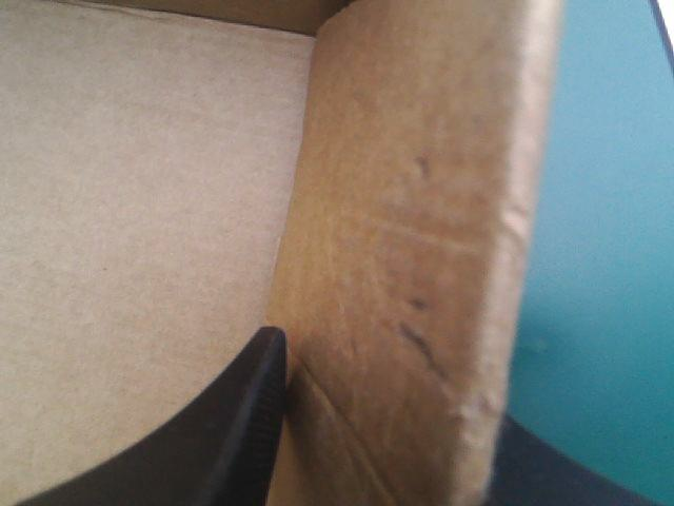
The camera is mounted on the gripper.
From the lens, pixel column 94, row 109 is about 18 cm away.
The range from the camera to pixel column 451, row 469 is 6 cm.
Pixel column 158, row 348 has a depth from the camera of 18 cm.
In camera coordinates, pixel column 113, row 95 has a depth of 18 cm.
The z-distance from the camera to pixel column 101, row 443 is 18 cm.
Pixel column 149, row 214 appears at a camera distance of 17 cm.
